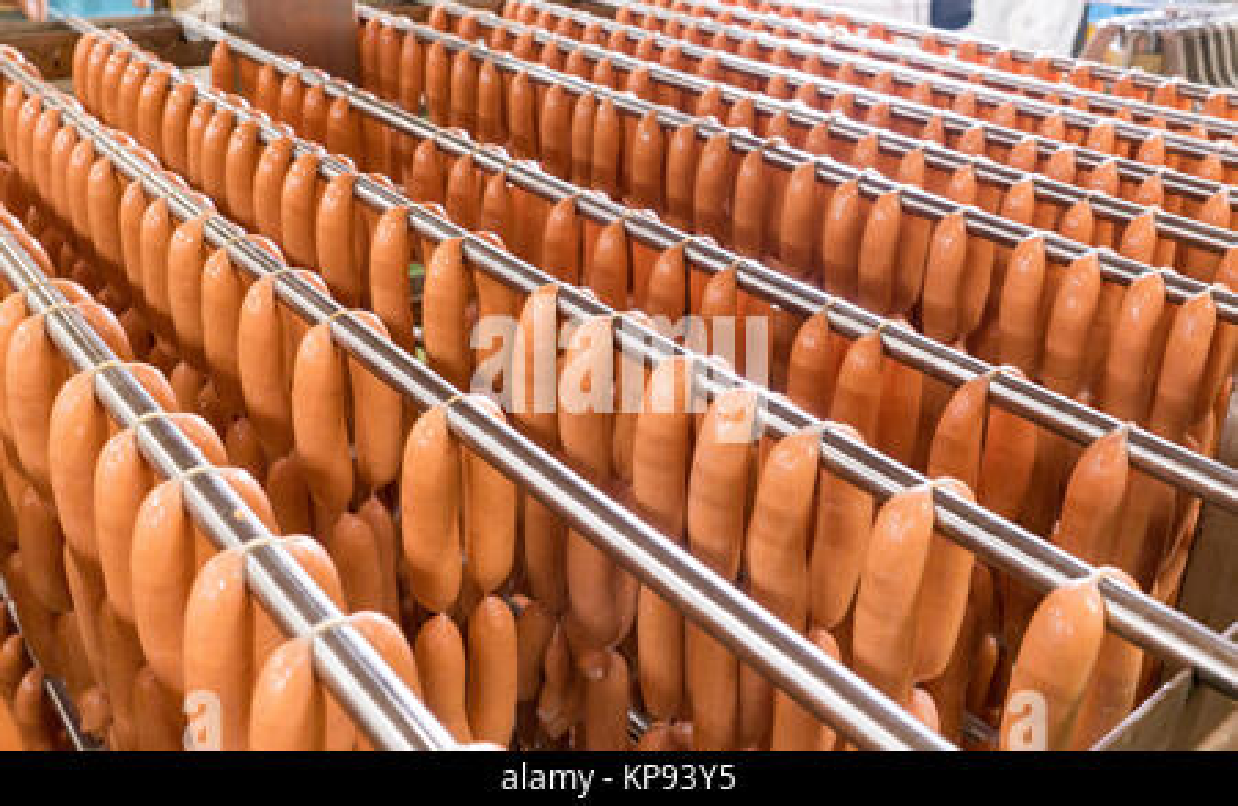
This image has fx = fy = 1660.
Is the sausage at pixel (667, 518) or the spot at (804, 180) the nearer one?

The sausage at pixel (667, 518) is nearer.

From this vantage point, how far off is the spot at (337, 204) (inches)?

30.6 inches, roughly.

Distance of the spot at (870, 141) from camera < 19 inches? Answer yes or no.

no

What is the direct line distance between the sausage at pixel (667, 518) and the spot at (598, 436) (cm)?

Straight line: 5.0 centimetres.

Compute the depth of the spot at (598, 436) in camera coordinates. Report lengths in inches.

Approximately 25.4 inches.

